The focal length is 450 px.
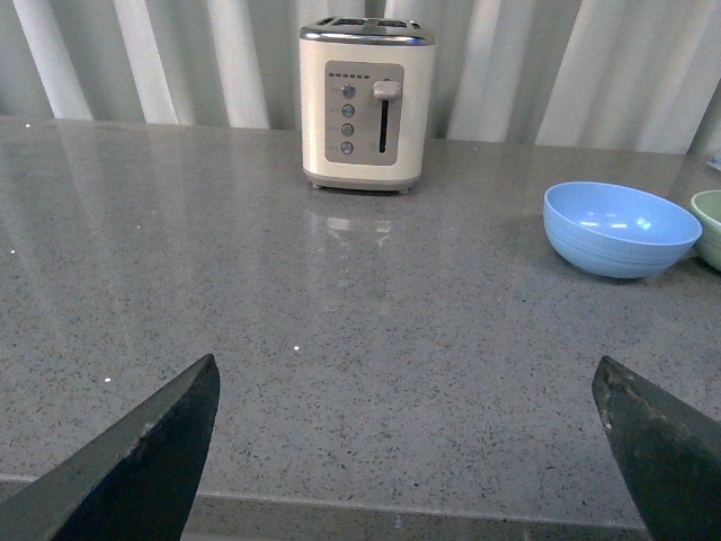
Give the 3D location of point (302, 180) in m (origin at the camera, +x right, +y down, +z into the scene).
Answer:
(-0.078, -0.130, 0.610)

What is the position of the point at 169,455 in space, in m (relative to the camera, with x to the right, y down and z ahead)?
(-0.033, 0.031, 0.078)

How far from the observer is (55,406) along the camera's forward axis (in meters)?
0.27

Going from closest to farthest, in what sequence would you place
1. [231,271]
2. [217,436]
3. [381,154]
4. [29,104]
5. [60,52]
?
[217,436] → [231,271] → [381,154] → [60,52] → [29,104]

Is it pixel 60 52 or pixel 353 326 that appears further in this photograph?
pixel 60 52

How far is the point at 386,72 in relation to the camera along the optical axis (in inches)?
18.67

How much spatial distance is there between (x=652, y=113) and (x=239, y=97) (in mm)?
708

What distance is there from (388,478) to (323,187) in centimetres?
42.0

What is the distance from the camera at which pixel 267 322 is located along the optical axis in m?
0.35

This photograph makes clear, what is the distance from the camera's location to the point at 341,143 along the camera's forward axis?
52.0cm

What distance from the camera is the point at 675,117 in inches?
29.55

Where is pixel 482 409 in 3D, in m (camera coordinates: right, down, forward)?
(0.076, 0.083, 0.280)

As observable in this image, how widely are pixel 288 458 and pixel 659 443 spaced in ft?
0.66

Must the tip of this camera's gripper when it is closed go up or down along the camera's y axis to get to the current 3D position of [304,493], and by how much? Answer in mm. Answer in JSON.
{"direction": "down", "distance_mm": 90}

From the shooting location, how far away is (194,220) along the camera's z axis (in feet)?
1.63

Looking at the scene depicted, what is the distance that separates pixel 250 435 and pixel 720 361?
0.34 meters

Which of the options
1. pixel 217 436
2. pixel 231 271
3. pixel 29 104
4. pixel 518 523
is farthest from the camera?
pixel 29 104

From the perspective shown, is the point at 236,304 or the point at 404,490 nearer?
the point at 404,490

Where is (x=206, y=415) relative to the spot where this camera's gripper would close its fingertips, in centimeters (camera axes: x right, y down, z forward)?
(-4.1, 0.7, -0.9)

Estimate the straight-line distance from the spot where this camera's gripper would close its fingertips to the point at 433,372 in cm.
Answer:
21.3

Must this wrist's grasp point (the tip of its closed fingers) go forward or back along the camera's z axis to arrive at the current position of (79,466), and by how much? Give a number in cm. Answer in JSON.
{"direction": "back", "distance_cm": 3.6}

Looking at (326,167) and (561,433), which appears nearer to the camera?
(561,433)

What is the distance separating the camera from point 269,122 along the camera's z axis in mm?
818

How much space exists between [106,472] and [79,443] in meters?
0.23

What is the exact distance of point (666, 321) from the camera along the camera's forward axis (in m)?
0.37

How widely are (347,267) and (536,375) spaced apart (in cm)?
19.2

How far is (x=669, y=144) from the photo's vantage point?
77.7cm
